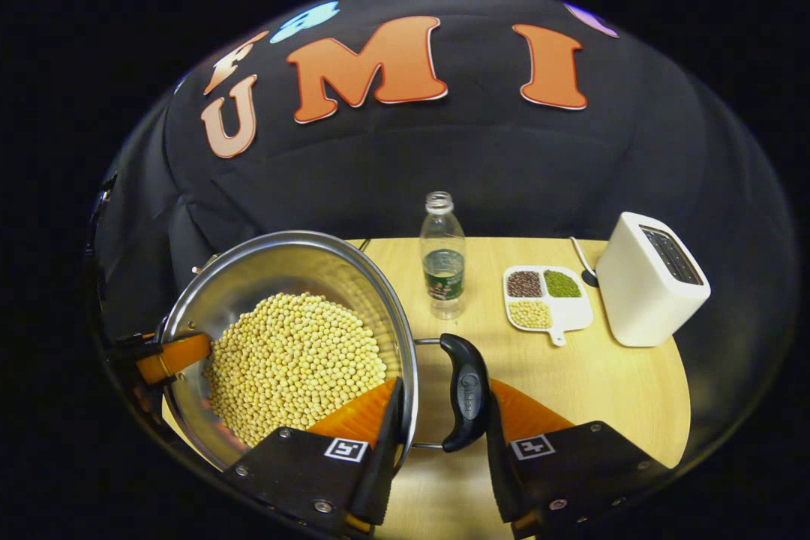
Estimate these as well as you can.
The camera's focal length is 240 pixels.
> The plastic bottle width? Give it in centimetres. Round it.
5 cm
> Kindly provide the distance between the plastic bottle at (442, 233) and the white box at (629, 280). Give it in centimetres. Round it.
28 cm
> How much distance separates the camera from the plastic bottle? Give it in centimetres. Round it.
27 cm
